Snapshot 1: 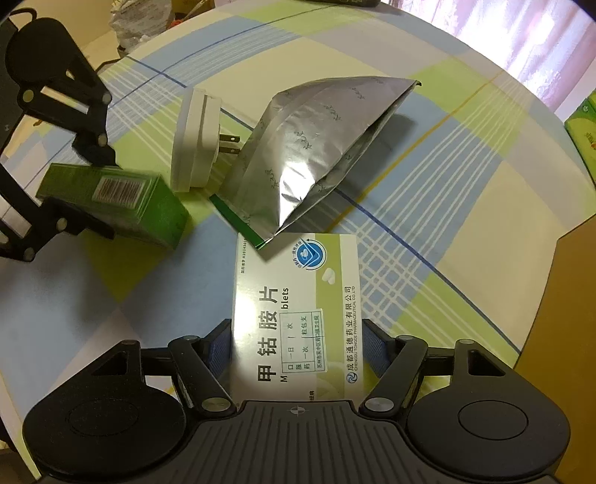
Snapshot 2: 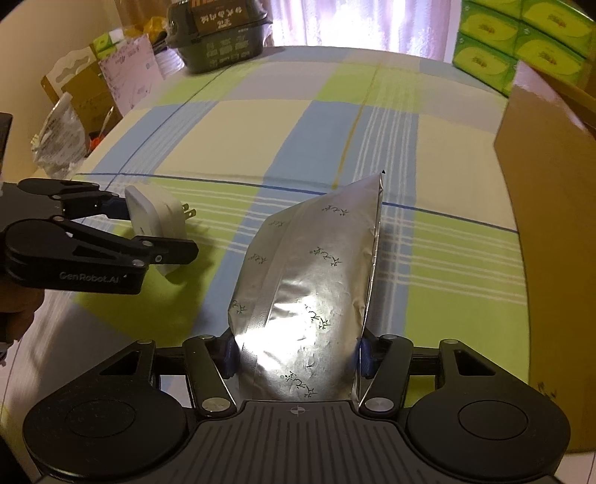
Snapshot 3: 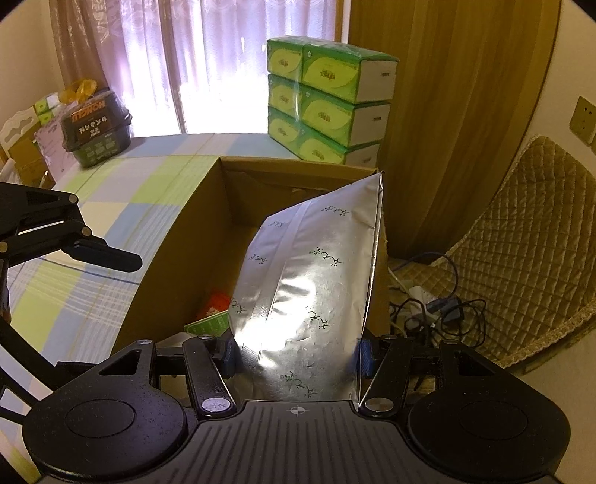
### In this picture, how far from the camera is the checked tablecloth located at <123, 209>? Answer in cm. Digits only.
48

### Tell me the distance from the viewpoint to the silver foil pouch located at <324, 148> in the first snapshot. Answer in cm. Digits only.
15

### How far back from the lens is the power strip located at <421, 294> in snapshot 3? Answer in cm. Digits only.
62

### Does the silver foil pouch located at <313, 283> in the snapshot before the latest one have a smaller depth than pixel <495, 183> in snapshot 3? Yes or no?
Yes.

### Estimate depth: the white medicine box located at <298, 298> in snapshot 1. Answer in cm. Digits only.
14

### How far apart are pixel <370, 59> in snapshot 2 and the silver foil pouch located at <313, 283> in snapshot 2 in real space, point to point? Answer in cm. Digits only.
52

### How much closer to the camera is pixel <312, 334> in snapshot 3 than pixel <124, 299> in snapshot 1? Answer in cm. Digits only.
6

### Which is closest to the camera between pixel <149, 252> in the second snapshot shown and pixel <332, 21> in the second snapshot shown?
pixel <149, 252> in the second snapshot shown

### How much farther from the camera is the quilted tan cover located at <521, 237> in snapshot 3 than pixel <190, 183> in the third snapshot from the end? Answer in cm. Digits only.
29

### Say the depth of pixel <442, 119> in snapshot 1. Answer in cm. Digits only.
24

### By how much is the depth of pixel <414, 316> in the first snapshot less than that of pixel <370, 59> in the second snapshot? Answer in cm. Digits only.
25

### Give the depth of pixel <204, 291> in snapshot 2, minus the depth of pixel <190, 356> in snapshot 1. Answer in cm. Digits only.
13

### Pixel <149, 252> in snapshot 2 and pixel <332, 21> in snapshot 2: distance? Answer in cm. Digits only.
146

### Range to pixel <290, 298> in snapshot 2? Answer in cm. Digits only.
11

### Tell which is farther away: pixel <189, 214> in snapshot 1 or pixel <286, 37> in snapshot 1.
pixel <286, 37> in snapshot 1

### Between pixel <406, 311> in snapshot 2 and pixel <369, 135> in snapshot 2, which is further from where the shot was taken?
pixel <369, 135> in snapshot 2

